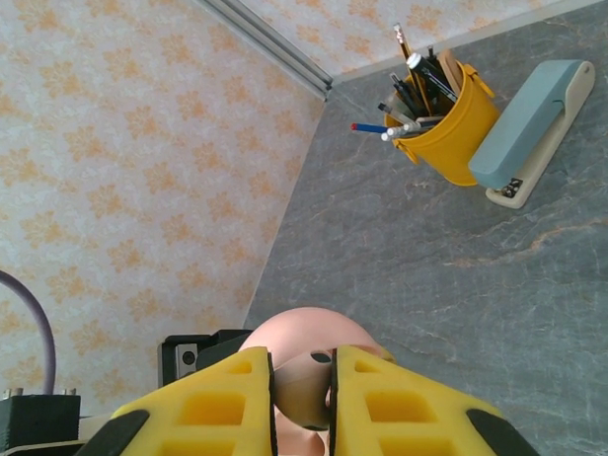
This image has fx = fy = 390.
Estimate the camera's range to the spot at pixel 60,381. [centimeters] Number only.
60.8

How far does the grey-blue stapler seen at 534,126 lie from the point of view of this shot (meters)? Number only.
0.360

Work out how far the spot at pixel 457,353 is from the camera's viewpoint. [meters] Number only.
0.388

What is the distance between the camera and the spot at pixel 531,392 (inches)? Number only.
12.9

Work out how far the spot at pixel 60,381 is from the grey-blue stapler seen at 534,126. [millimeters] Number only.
733

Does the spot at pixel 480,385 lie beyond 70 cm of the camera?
Nope

